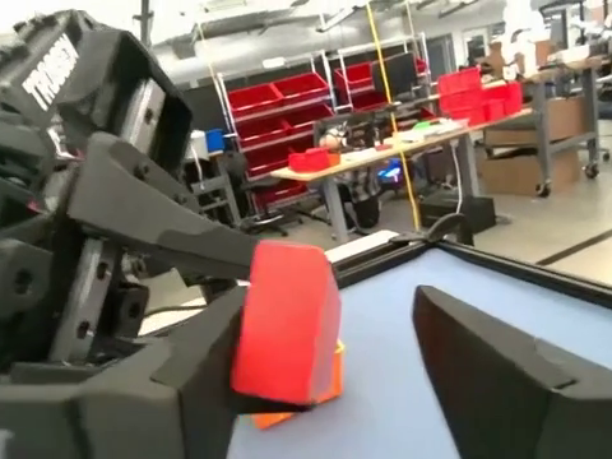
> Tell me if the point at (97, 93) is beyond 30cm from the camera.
no
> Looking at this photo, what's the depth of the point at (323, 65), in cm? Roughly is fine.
roughly 358cm
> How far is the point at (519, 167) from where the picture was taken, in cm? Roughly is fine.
roughly 311cm
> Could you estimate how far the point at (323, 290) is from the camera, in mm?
roughly 90mm
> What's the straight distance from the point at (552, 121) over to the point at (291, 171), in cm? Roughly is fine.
roughly 189cm
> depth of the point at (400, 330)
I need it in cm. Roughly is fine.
roughly 50cm
